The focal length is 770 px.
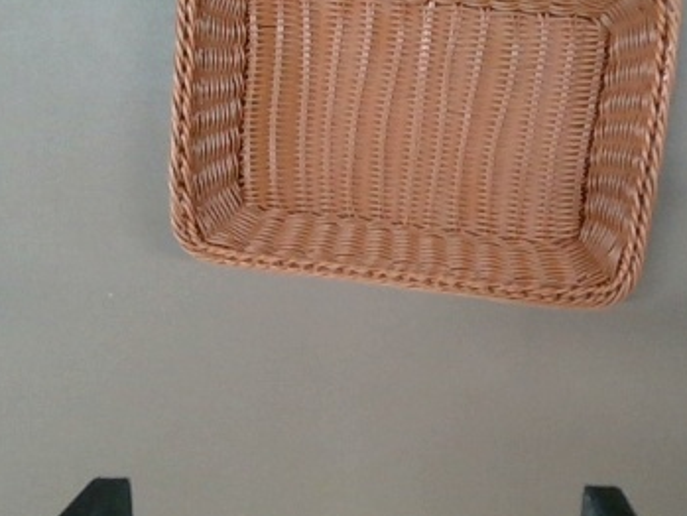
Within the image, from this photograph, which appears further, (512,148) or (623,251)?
(512,148)

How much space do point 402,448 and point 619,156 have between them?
0.982 ft

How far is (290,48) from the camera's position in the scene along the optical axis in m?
0.586

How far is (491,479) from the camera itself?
0.646 metres

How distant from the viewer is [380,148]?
59.4cm

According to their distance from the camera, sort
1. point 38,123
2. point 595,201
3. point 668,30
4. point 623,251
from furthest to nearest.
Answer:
1. point 38,123
2. point 595,201
3. point 623,251
4. point 668,30

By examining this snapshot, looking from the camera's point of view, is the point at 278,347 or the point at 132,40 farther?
the point at 278,347

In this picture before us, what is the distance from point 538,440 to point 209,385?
28.1cm

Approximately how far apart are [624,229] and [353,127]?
21.9 centimetres

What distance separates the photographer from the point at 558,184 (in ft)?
1.908

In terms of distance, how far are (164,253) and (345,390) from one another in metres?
0.188

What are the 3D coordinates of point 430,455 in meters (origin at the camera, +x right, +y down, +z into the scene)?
(0.074, 0.168, 0.648)

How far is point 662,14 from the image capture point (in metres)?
0.494

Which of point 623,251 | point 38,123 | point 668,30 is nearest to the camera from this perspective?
point 668,30

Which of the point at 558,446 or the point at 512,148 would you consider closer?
the point at 512,148

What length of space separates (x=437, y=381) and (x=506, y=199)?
161 millimetres

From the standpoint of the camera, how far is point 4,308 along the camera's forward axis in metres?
0.667

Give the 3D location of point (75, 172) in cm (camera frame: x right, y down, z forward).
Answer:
(-21.5, -7.0, 63.3)

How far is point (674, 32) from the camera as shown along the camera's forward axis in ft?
1.628

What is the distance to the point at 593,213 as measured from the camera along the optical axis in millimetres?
576

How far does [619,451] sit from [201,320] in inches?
14.41

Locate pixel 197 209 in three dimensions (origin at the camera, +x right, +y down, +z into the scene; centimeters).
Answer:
(-10.7, -3.6, 57.5)

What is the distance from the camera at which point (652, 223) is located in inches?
22.97
